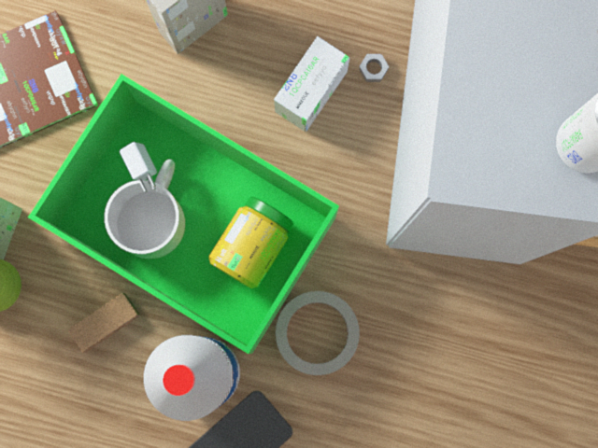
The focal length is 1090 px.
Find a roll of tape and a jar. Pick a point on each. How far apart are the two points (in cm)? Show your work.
Roll of tape: at (348, 321), depth ≈ 134.8 cm
Jar: at (251, 242), depth ≈ 130.9 cm
Gap in the image plane ≈ 15.4 cm
Depth gap = 134.8 - 130.9 = 3.9 cm
Straight-line distance = √(gap in the image plane² + depth gap²) = √(15.4² + 3.9²) = 15.9 cm
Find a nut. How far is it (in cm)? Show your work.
Pixel: (374, 59)
Edges: (360, 68), (388, 68)
Apparent size = 388 - 360 = 28 px
Actual size ≈ 3.6 cm
Distance from the camera = focal length × actual size / apparent size = 1090 × 3.6 / 28 = 140.1 cm
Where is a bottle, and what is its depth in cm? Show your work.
Pixel: (191, 376)
Edges: (165, 342), (215, 408)
Apparent size = √((215 - 165)² + (408 - 342)²) = 83 px
Actual size ≈ 8.5 cm
Distance from the camera = focal length × actual size / apparent size = 1090 × 8.5 / 83 = 111.6 cm
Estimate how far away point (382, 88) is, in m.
1.406
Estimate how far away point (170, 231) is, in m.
1.377
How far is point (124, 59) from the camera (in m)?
1.409
